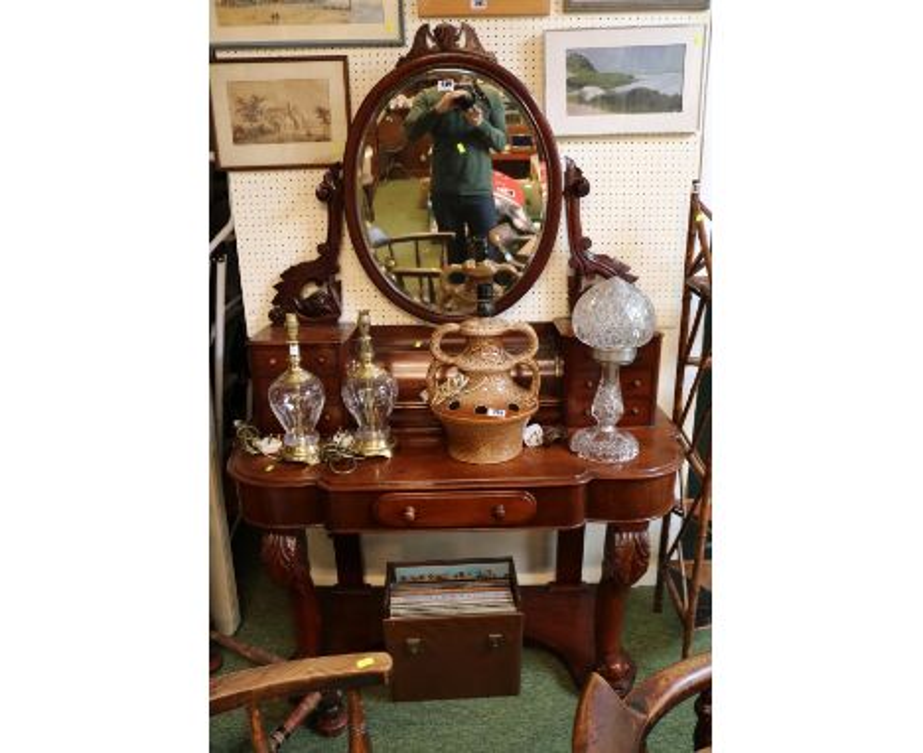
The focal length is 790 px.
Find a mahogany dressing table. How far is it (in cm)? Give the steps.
Pixel: (419, 432)
Opposite edges: (419, 30), (578, 681)
Apparent size = √((578 − 419)² + (681 − 30)²) = 670 px
Actual size ≈ 178.0 cm
Distance = focal length × actual size ÷ apparent size = 790 × 178.0 ÷ 670 = 209.9 cm
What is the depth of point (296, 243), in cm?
229.3
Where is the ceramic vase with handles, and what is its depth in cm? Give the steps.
Pixel: (482, 389)
Opposite edges: (480, 320), (484, 462)
Apparent size = √((484 − 480)² + (462 − 320)²) = 142 px
Actual size ≈ 36.2 cm
Distance = focal length × actual size ÷ apparent size = 790 × 36.2 ÷ 142 = 201.4 cm
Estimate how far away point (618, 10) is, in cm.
208.7
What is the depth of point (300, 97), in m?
2.16
